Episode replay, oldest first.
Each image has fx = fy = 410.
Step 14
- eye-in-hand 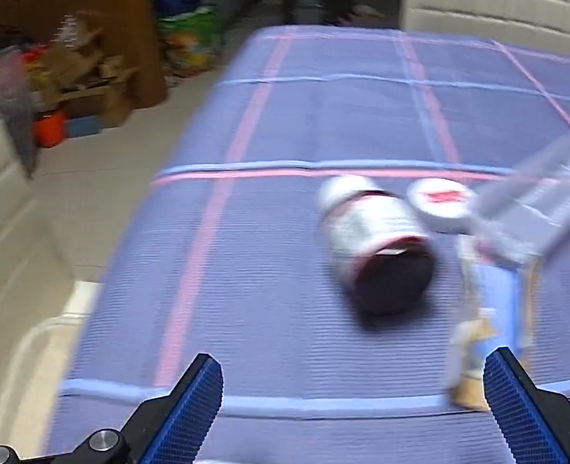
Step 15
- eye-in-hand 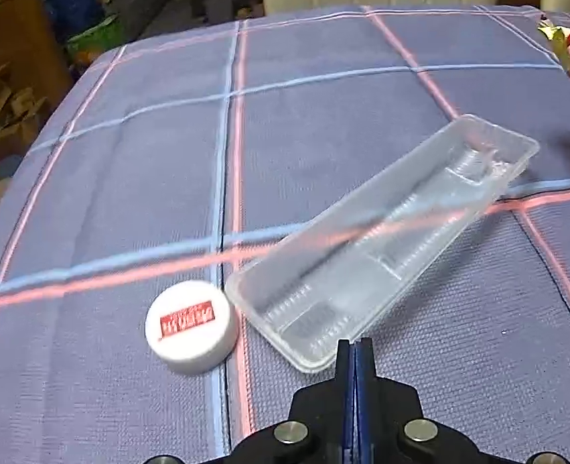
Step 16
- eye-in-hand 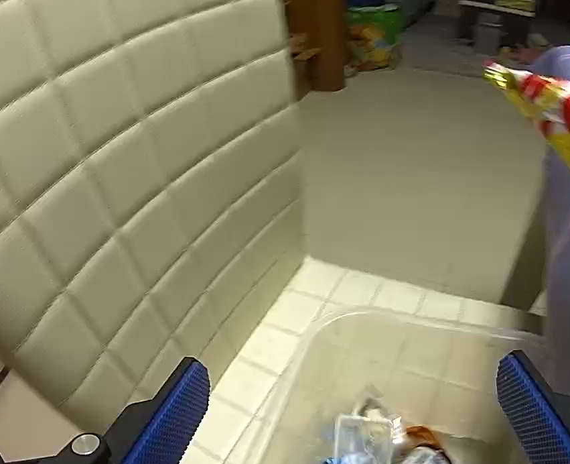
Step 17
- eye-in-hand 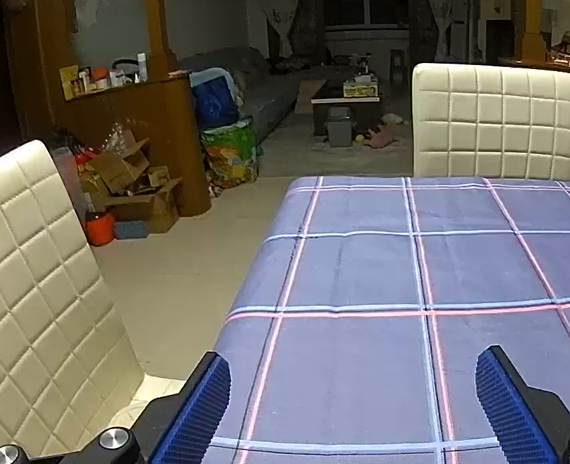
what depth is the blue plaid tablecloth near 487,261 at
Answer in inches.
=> 18.4
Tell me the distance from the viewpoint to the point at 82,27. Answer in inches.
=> 88.0
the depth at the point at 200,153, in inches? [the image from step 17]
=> 97.3
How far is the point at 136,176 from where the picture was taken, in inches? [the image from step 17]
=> 88.3
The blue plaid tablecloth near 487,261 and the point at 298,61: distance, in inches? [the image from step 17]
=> 218.9
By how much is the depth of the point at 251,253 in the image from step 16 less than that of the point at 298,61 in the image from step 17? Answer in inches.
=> 196.7
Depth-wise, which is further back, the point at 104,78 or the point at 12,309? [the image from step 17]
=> point at 104,78
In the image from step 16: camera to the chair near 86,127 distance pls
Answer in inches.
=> 10.0
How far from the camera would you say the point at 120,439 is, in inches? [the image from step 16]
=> 3.0
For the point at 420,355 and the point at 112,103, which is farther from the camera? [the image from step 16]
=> point at 420,355
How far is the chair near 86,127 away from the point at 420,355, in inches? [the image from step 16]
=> 12.4
